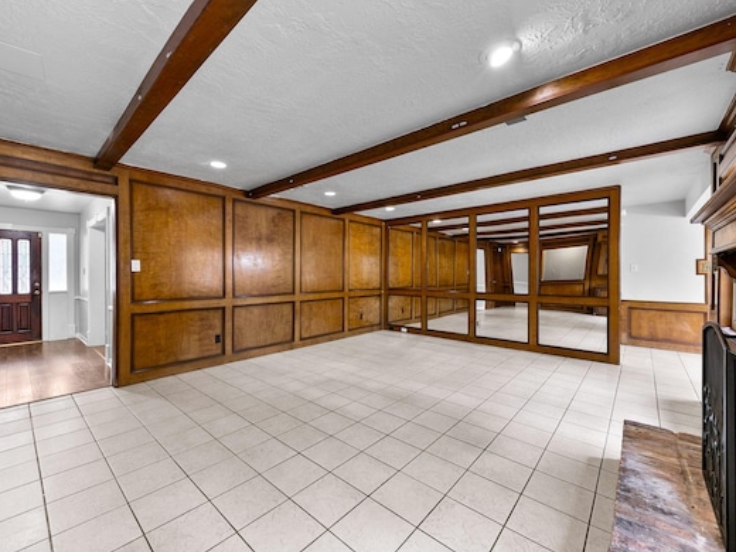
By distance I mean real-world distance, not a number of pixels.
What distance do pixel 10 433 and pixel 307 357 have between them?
317 cm

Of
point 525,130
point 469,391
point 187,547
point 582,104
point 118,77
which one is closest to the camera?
point 187,547

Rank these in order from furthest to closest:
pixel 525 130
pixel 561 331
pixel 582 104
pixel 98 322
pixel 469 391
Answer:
pixel 561 331 → pixel 98 322 → pixel 469 391 → pixel 525 130 → pixel 582 104

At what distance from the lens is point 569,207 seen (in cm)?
627

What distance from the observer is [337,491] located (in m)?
1.94

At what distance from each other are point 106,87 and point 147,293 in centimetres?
249

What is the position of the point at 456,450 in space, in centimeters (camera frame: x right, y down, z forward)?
(62, 126, 242)

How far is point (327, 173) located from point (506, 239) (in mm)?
8345

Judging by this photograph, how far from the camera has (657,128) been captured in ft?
9.63

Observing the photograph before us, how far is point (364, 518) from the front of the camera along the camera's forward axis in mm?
1734

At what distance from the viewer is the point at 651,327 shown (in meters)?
5.72

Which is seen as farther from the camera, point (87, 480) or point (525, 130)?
point (525, 130)

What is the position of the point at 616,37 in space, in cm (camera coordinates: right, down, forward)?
(128, -124, 178)

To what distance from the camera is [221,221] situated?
4.51 m

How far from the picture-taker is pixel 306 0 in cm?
145

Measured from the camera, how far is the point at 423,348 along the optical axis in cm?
558

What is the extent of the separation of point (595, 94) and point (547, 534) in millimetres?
2625

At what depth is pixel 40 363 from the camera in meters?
4.35

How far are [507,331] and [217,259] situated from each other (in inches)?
231

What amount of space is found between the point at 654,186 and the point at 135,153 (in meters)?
6.56

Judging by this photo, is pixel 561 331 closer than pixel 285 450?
No

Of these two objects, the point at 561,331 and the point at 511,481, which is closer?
the point at 511,481

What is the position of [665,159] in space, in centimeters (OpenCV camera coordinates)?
(318, -126, 373)
